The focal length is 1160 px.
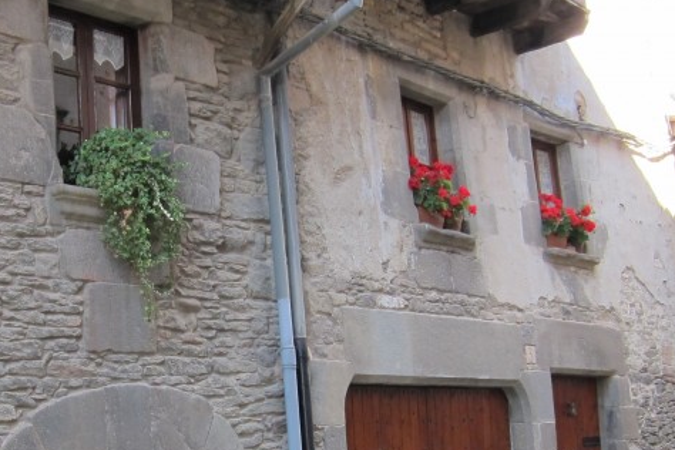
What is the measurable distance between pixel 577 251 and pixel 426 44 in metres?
2.34

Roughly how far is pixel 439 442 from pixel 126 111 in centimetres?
340

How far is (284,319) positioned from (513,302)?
287cm

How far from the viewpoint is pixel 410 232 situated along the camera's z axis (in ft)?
26.1

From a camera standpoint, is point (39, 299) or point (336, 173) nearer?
point (39, 299)

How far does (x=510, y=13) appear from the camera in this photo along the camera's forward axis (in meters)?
9.04

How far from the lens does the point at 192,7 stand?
6.52 m

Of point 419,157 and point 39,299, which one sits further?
point 419,157

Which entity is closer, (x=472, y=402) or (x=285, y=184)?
(x=285, y=184)

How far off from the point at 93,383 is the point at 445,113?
4.20 meters

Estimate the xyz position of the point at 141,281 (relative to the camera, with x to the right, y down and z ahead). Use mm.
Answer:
(-975, 278, 5753)

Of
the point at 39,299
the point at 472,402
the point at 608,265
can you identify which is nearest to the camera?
the point at 39,299

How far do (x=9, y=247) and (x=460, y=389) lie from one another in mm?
4145

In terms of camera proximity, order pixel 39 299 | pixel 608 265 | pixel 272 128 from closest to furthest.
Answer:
pixel 39 299, pixel 272 128, pixel 608 265

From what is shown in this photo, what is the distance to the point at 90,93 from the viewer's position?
5.97 m

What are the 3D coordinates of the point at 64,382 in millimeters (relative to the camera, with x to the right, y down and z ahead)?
(-1268, 730, 5302)

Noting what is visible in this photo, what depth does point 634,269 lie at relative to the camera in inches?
423

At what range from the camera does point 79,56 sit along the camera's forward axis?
5987mm

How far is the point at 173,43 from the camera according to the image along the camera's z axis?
6.33m

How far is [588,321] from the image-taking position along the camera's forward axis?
9.88m

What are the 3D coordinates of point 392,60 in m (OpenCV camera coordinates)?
(0.36, -1.12, 8.22)

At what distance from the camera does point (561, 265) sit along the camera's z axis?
9616 millimetres

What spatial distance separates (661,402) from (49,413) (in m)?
7.06
